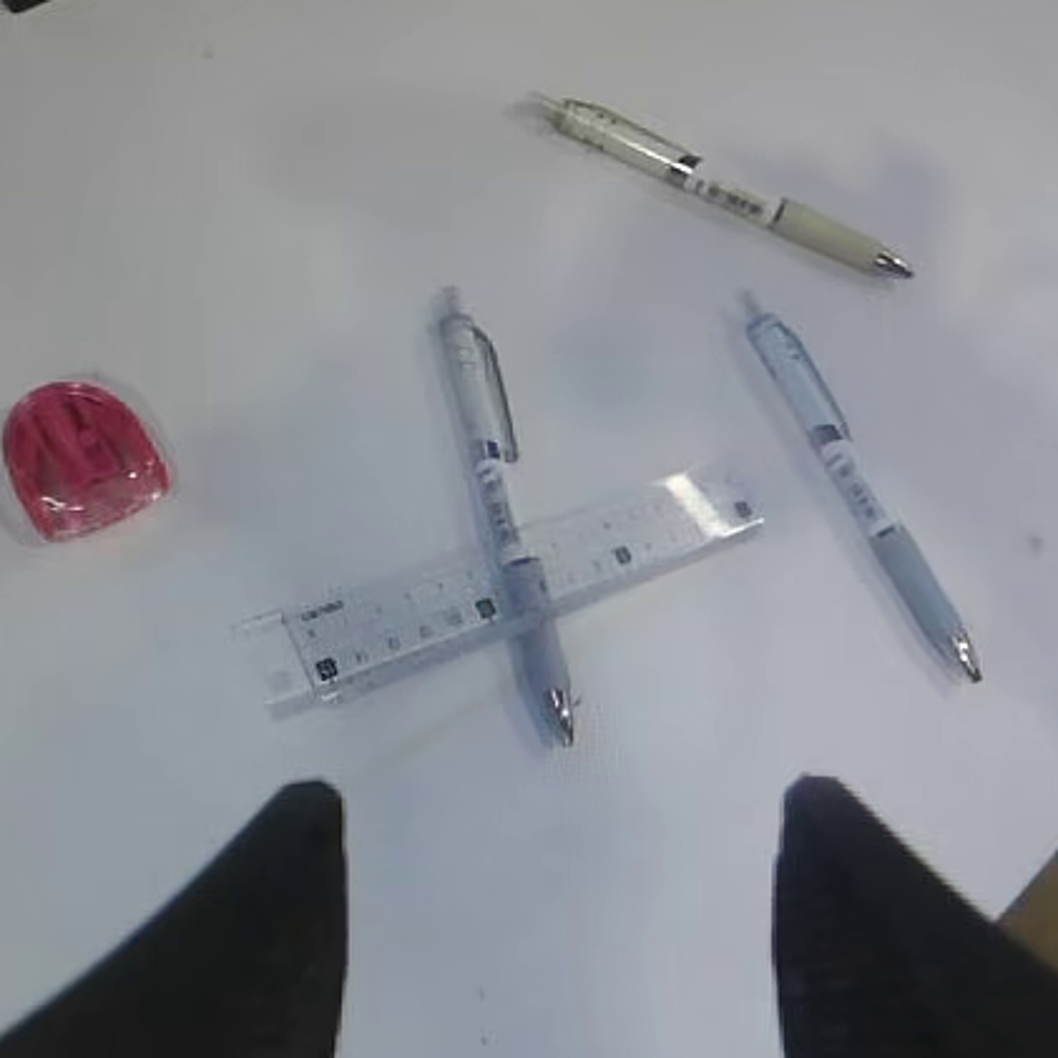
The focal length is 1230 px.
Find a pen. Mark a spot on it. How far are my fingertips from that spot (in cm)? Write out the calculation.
Where the fingertips would meet: at (564, 868), depth ≈ 12.0 cm
Pen: at (787, 363), depth ≈ 41.7 cm
Forward = object depth − fingertip depth = 41.7 − 12.0 = 29.7 cm
Right of the fingertips ≈ 8.1 cm
Down from the fingertips ≈ -9.2 cm
Straight-line distance = √(forward² + right² + down²) = √(29.7² + 8.1² + (-9.2)²) = 32.1 cm
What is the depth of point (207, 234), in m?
0.386
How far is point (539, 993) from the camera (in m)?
0.332
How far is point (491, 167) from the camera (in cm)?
42.2
